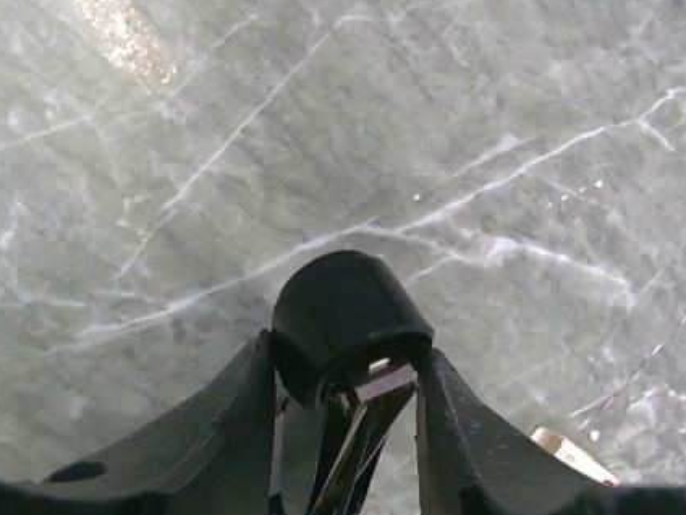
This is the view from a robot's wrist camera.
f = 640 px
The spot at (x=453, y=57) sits 24.4 cm from the camera.
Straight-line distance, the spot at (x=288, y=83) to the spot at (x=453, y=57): 6.7 cm.
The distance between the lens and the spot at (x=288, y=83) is 22.0 cm.
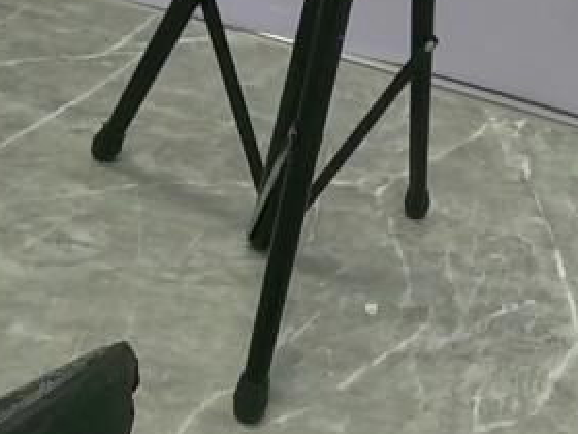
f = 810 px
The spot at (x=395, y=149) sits 64.0 cm from the camera.
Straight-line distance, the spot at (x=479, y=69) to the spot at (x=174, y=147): 31.0 cm.
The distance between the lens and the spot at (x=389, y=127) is 66.2 cm.
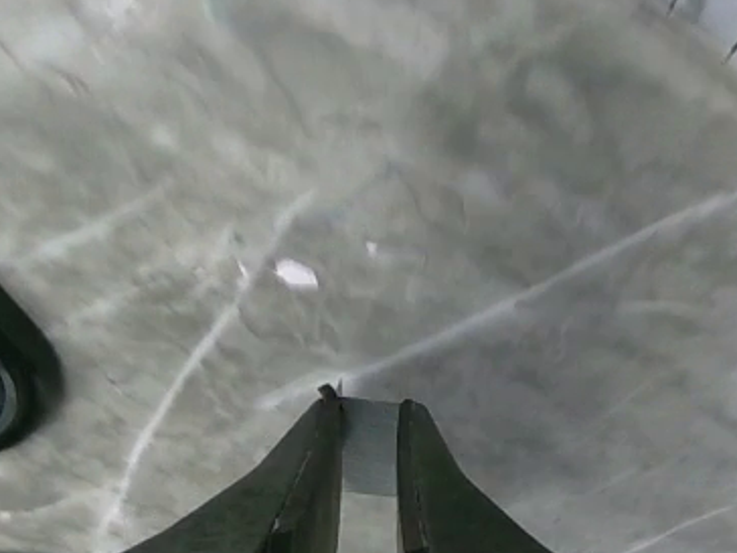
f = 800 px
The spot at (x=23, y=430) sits 16.3 cm from the camera.
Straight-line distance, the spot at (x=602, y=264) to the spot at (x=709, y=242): 2.0 cm.
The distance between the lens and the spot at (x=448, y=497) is 9.5 cm.
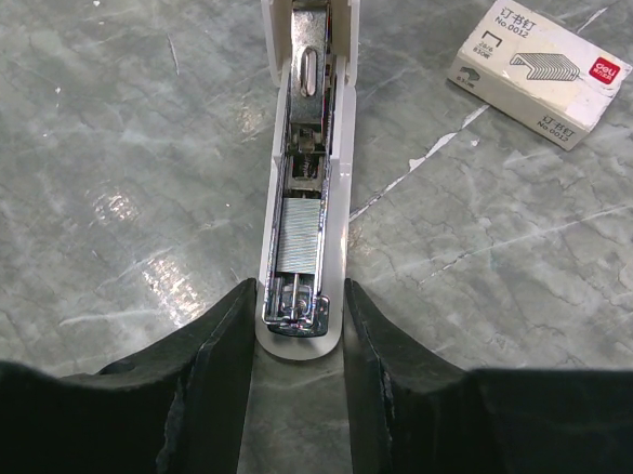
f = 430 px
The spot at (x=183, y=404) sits 6.8 cm from the camera.
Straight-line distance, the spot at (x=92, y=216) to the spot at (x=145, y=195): 2.2 cm.
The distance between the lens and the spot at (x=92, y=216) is 16.5 cm.
